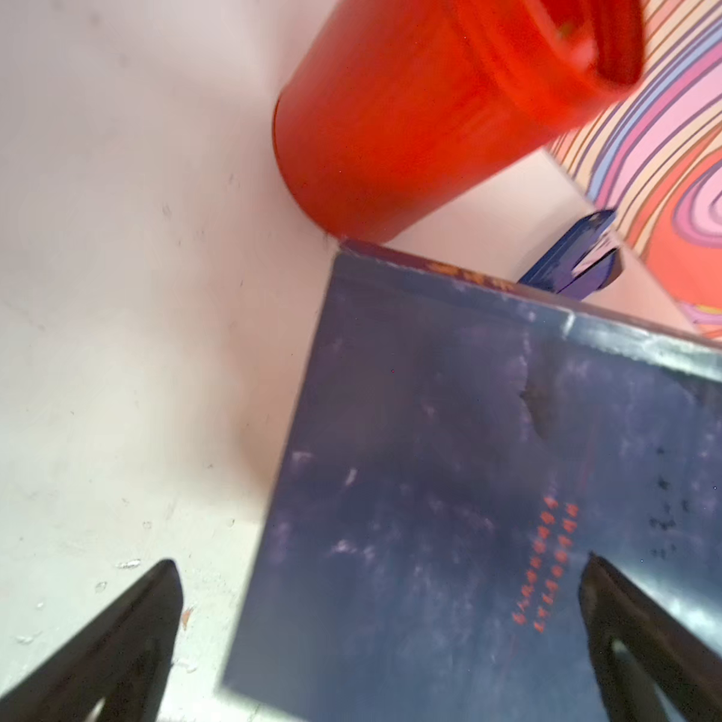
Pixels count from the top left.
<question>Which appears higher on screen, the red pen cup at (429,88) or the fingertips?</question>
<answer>the red pen cup at (429,88)</answer>
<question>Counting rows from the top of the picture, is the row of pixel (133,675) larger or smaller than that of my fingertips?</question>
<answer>larger</answer>
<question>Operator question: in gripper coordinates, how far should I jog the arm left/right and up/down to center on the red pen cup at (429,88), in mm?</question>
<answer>19 to the right; 103 up</answer>
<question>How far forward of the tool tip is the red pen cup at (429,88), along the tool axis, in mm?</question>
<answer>112</answer>
